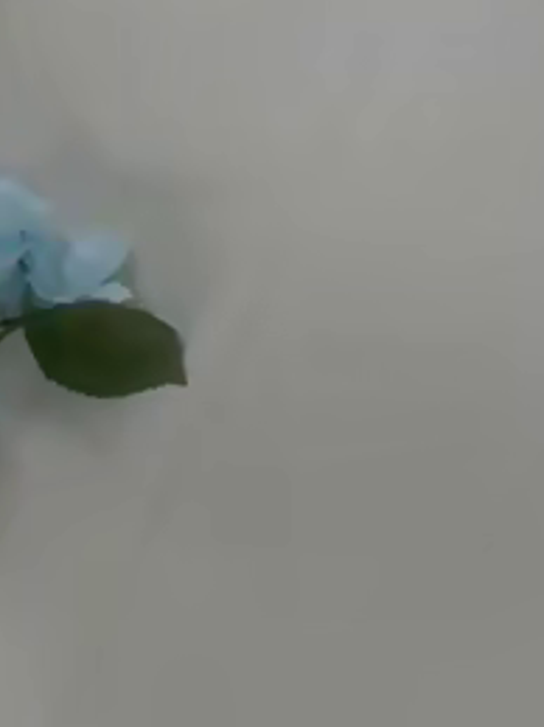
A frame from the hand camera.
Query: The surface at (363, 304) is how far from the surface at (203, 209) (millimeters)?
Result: Approx. 93 mm.
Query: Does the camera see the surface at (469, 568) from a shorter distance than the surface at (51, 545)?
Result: Yes.
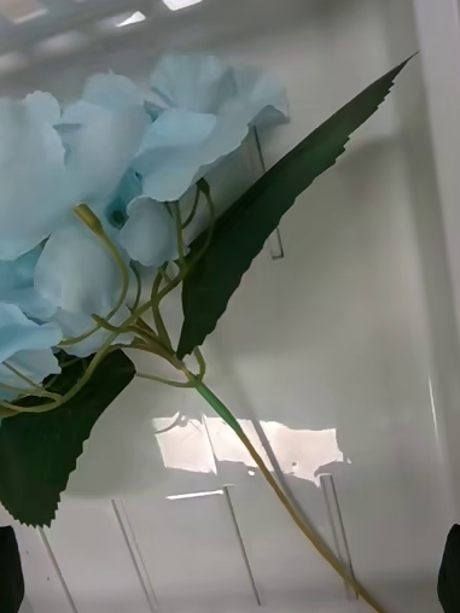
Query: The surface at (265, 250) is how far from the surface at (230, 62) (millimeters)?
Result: Approx. 72 mm.
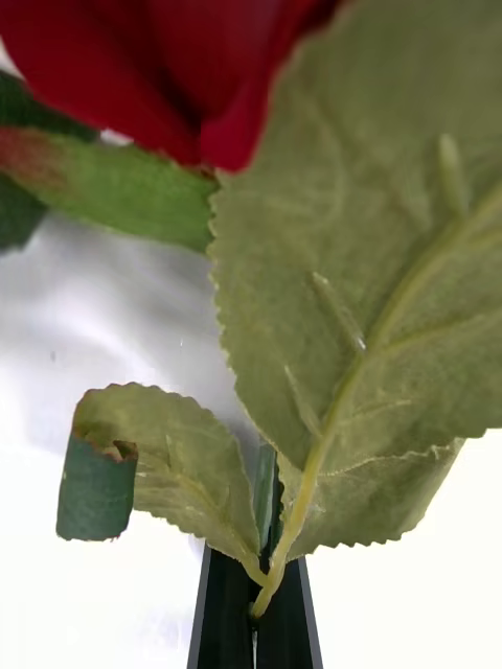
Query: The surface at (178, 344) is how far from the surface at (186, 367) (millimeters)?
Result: Approx. 5 mm.
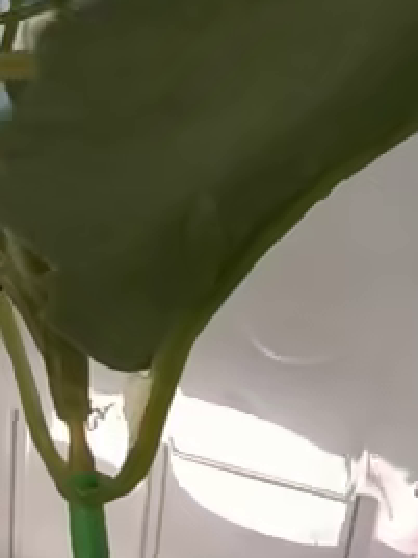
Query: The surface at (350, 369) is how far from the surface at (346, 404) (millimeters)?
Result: Approx. 10 mm.
